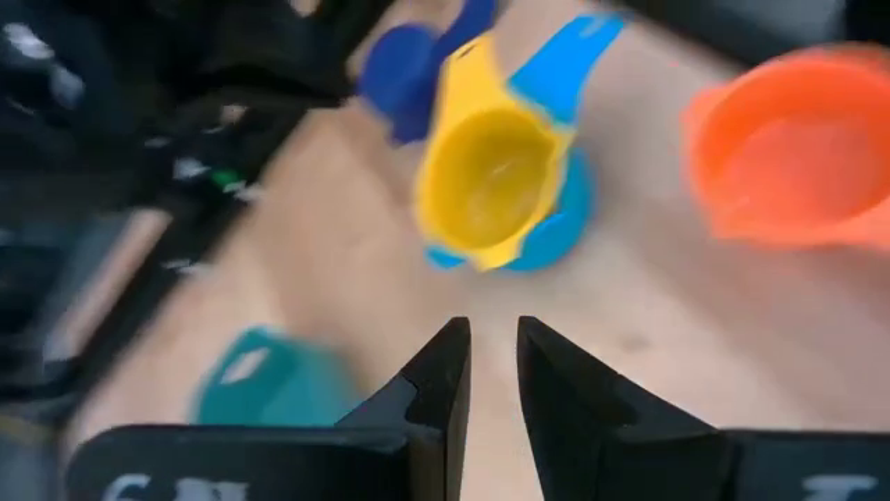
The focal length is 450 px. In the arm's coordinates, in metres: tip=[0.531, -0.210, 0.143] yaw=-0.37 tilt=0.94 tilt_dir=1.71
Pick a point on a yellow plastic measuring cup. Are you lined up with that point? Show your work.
Yellow plastic measuring cup: pixel (492, 171)
Going straight down, the gripper lands at: (631, 394)
Offset right in the picture ≈ -0.051 m
Offset up in the picture ≈ 0.129 m
Picture right, in the arm's axes = (cos(yaw), sin(yaw)) = (cos(-0.37), sin(-0.37)) = (0.932, -0.362)
Picture up, in the arm's axes = (-sin(yaw), cos(yaw)) = (0.362, 0.932)
Move = offset right × picture right + offset up × picture up = -0.051 × (0.932, -0.362) + 0.129 × (0.362, 0.932) = (-0.001, 0.139) m
Goal = tip + move = (0.531, -0.210) + (-0.001, 0.139) = (0.530, -0.071) m
Distance to move = √((-0.001)² + 0.139²) = 0.139 m
Lined up (within 0.02 m)? 0.139 ≥ 0.02, so no
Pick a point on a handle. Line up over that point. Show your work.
Handle: pixel (548, 81)
Going straight down, the gripper lands at: (631, 394)
Offset right in the picture ≈ 0.001 m
Offset up in the picture ≈ 0.139 m
Picture right, in the arm's axes = (cos(yaw), sin(yaw)) = (cos(-0.37), sin(-0.37)) = (0.932, -0.362)
Picture up, in the arm's axes = (-sin(yaw), cos(yaw)) = (0.362, 0.932)
Move = offset right × picture right + offset up × picture up = 0.001 × (0.932, -0.362) + 0.139 × (0.362, 0.932) = (0.051, 0.129) m
Goal = tip + move = (0.531, -0.210) + (0.051, 0.129) = (0.582, -0.081) m
Distance to move = √(0.051² + 0.129²) = 0.139 m
Lined up before the move (within 0.02 m)? 0.139 ≥ 0.02, so no
